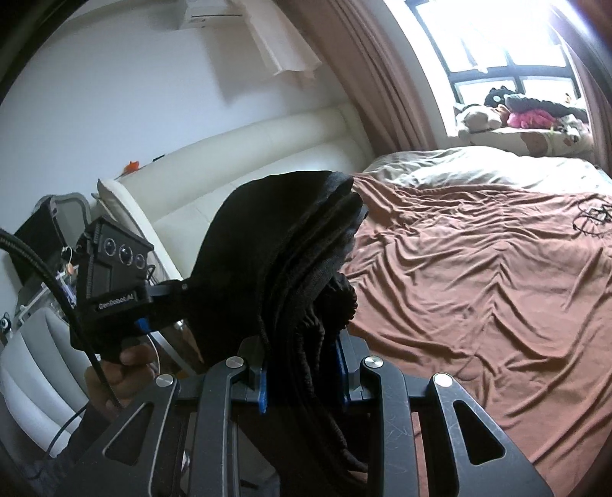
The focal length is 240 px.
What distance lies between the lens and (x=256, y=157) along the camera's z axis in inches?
43.90

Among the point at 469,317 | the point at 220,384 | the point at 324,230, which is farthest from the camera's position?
the point at 469,317

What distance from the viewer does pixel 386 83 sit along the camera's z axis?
122.1cm

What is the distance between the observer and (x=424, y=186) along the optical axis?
92.3 cm

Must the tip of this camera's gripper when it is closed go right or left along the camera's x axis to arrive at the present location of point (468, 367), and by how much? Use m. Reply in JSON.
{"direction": "right", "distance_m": 0.266}

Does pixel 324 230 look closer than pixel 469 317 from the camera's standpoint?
Yes

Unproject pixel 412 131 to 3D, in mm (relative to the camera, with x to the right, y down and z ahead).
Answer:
(764, -882, 1337)

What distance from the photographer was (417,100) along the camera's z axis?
1220 millimetres

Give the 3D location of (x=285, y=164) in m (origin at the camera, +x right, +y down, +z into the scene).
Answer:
(-0.090, -0.512, 1.217)

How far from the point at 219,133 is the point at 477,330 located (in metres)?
1.34

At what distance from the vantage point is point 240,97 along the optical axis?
1129 mm

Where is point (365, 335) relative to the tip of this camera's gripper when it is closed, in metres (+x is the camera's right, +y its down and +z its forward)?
(0.127, 0.120, 0.322)

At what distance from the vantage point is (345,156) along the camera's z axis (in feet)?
4.90

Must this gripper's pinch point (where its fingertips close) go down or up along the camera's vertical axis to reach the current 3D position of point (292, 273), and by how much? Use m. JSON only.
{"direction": "up", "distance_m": 0.031}

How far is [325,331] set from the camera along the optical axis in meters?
0.09

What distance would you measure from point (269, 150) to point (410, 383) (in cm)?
127.4

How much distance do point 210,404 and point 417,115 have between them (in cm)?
178.5

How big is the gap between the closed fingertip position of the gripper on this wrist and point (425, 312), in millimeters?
404

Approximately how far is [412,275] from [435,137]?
1351mm

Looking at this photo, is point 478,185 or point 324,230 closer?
point 324,230

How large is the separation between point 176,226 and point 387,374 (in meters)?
0.97

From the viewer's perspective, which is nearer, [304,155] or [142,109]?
[142,109]

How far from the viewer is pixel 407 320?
43.9cm

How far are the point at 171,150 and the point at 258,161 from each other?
458 mm

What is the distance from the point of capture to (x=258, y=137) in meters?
1.12

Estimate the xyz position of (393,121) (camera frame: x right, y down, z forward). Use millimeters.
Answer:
(641, -968, 1380)

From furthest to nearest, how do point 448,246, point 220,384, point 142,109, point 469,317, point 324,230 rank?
1. point 142,109
2. point 448,246
3. point 469,317
4. point 324,230
5. point 220,384
